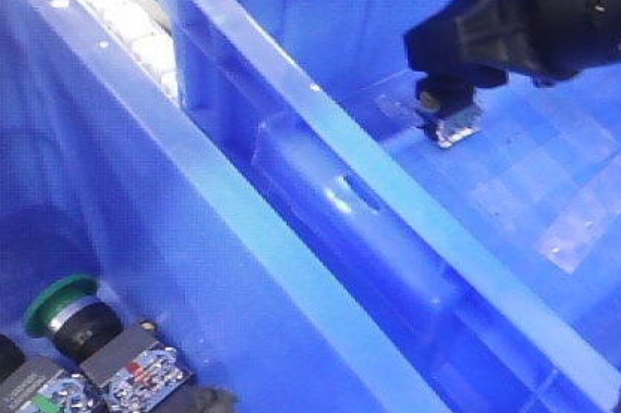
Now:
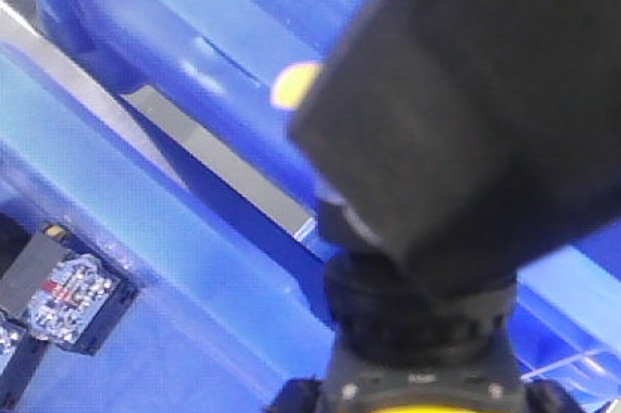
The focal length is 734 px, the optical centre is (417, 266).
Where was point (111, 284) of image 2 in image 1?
[183, 376]
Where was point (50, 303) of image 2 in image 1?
[129, 380]
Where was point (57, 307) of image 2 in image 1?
[134, 385]
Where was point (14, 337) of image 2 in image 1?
[90, 404]
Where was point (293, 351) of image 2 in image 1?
[387, 378]
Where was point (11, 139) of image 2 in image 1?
[214, 202]
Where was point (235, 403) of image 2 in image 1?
out of view
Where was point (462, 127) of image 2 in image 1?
moved
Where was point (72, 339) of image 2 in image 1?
out of view
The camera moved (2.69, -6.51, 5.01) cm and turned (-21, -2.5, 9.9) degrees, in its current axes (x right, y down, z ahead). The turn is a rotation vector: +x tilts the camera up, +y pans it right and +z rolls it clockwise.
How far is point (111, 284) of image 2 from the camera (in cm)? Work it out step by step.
In image 1: (183, 376)
Lens distortion: small
With the camera's turn undone = (183, 376) rotated by (21, 2.5, -9.9) degrees = (216, 141)
Parallax in y = 141 - 284 = -143 px
Pixels from centre = 141 - 266 = -125 px
Depth = (focal length * move down - pixels from centre * move ahead) / parallax = (734 * (-6.51) - (-125) * 5.01) / (-143) = (-4778.34 - (-626.25)) / (-143) = -4152.09 / (-143) = 29.0 cm
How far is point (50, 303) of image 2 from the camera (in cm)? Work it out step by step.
In image 1: (129, 380)
Lens distortion: small
With the camera's turn undone = (129, 380) rotated by (21, 2.5, -9.9) degrees = (166, 154)
Parallax in y = 154 - 303 = -149 px
Pixels from centre = 154 - 266 = -112 px
Depth = (focal length * move down - pixels from centre * move ahead) / parallax = (734 * (-6.51) - (-112) * 5.01) / (-149) = (-4778.34 - (-561.12)) / (-149) = -4217.22 / (-149) = 28.3 cm
